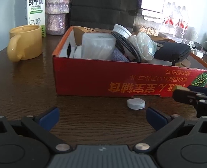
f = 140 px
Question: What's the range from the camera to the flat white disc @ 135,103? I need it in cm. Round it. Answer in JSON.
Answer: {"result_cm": 21}

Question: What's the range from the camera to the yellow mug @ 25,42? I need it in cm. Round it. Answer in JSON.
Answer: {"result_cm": 28}

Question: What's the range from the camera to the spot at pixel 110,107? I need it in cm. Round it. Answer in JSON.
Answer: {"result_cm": 21}

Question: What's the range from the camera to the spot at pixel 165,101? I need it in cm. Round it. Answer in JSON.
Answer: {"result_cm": 24}

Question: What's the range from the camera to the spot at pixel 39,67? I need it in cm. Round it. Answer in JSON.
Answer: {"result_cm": 29}

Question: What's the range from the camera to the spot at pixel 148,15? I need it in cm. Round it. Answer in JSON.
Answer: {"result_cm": 45}

